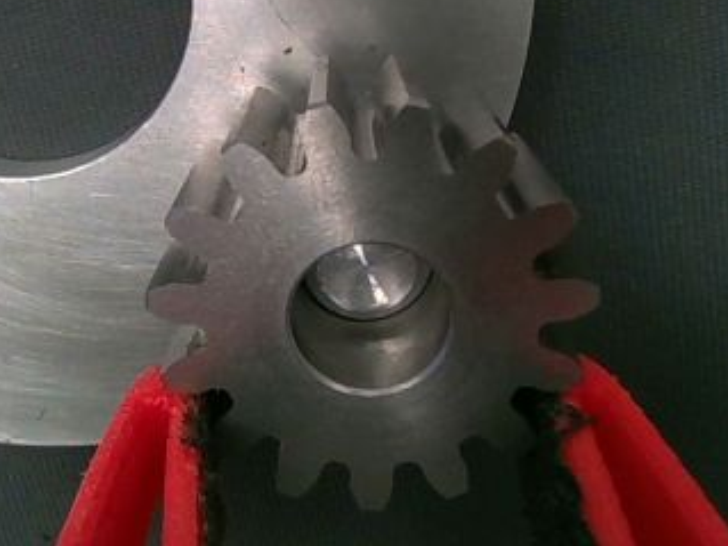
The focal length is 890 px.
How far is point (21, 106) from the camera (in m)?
0.122
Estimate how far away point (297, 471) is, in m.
0.085
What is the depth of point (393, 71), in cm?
8.9
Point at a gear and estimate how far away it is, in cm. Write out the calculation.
Position in the image: (364, 236)
Edges: (228, 143), (522, 437)
Size in pixels = √((522 − 228)² + (437 − 143)²) = 416 px
Physical size ≈ 3.9 cm
Depth = focal length × physical size / size in pixels = 890 × 3.9 / 416 = 8.3 cm
